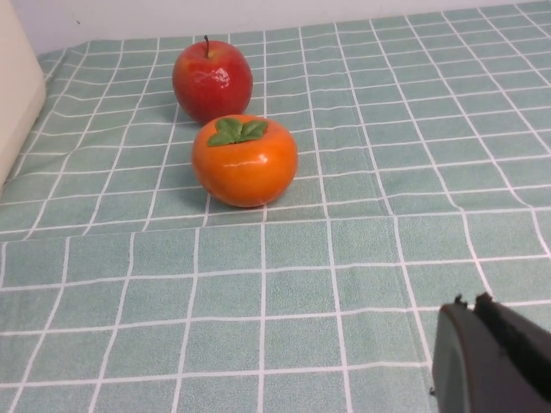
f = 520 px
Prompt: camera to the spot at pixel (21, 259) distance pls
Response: 38.7 centimetres.

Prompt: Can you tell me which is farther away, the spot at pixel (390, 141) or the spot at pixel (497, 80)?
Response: The spot at pixel (497, 80).

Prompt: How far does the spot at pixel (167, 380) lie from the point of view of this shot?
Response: 30.6 centimetres.

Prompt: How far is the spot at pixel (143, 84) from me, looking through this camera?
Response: 64.9 centimetres.

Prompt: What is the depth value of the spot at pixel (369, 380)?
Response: 29.4 centimetres.

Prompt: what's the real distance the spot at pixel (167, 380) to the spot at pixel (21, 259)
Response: 16.2 centimetres.

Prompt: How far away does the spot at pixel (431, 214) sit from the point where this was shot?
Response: 39.0 centimetres.

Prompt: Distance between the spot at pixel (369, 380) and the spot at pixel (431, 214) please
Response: 14.8 centimetres.

